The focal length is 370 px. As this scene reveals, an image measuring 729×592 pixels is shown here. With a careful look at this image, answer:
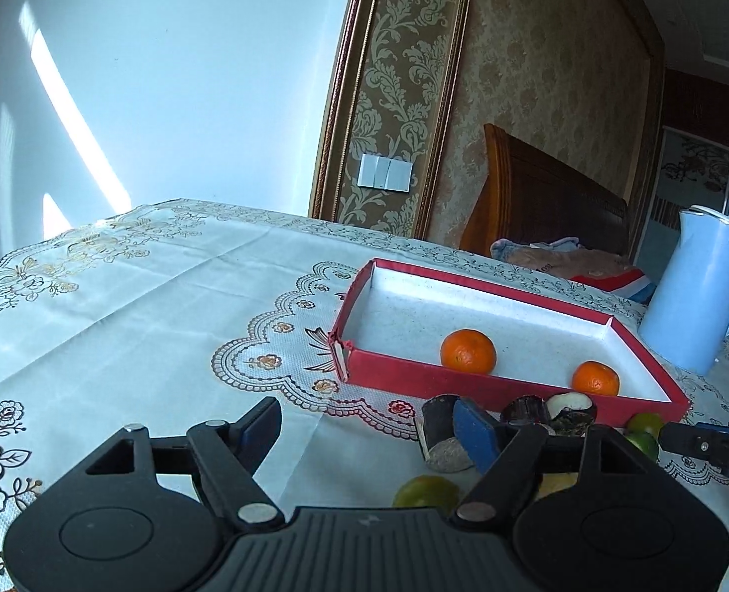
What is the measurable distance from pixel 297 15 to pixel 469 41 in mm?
627

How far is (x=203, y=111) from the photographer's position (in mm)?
750

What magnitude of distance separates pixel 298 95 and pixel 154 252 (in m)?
0.621

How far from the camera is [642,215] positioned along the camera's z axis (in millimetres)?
2611

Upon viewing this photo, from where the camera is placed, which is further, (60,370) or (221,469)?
(60,370)

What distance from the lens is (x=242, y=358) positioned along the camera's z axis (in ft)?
0.845

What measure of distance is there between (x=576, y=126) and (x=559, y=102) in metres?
0.235

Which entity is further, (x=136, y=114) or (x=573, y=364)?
(x=136, y=114)

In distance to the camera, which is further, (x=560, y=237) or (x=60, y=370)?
(x=560, y=237)

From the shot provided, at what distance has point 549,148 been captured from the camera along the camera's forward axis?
1496mm

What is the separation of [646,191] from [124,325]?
357.6 cm

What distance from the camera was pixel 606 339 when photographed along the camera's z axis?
399 millimetres

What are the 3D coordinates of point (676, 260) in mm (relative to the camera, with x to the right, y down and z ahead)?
(465, -61, 409)

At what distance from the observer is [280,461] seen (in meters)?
0.177

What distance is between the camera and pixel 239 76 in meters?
0.750

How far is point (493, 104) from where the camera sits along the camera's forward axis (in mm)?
1201

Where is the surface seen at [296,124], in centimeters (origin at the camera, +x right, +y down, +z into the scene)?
(-17.2, -43.3, 86.0)

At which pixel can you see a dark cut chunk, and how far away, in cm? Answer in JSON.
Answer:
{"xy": [439, 421], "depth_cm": 19.1}
